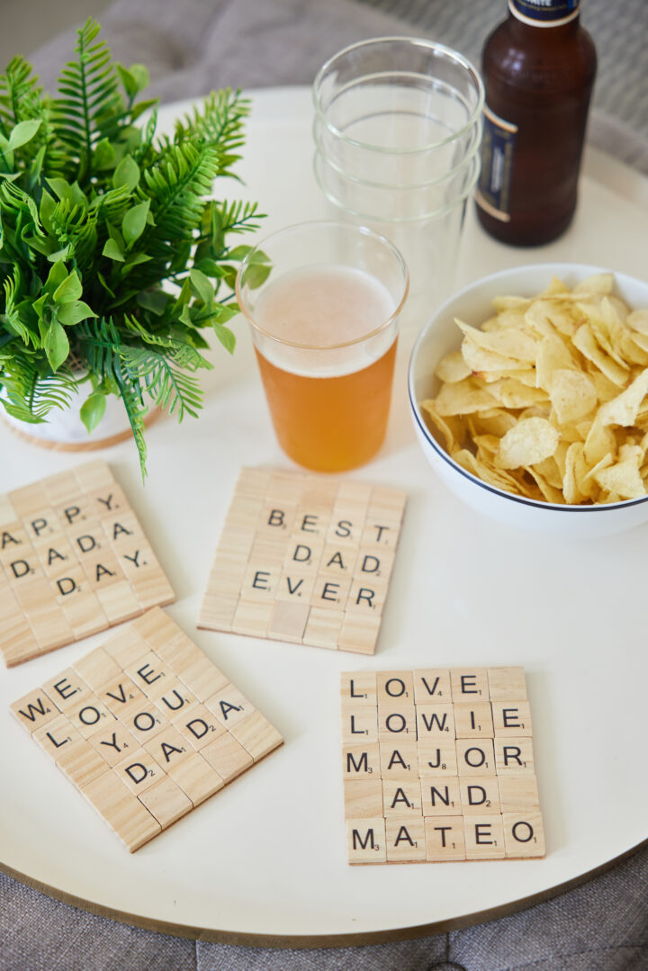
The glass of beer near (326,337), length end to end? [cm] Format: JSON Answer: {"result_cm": 13.4}
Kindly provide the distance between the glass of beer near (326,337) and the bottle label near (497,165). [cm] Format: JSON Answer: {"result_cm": 17.8}
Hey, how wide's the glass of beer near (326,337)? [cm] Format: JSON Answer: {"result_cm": 7.6}
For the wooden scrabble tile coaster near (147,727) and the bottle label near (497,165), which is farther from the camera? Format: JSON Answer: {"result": "bottle label"}
